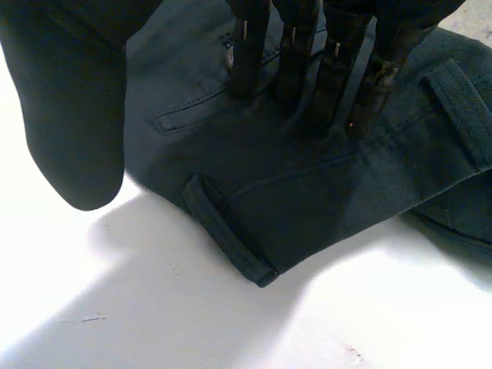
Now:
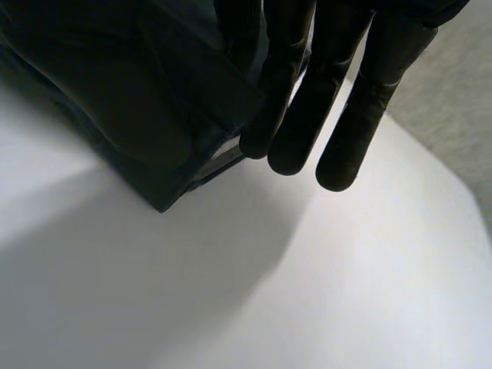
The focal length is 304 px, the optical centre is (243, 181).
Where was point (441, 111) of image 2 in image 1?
out of view
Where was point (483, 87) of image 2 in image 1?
out of view
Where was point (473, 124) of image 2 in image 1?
out of view
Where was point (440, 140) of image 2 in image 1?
out of view
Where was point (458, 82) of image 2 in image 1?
out of view
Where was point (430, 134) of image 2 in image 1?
out of view
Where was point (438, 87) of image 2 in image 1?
out of view
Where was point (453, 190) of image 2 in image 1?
out of view
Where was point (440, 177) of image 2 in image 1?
out of view
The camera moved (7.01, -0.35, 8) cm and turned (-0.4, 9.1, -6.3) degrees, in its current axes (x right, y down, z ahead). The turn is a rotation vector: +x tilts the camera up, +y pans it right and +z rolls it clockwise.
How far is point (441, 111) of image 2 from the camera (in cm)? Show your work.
Match in image 1: out of view, so can't triangulate
Estimated depth ≈ 54.2 cm
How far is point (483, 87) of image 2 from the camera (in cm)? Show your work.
Match in image 1: out of view, so can't triangulate
Estimated depth ≈ 50.2 cm
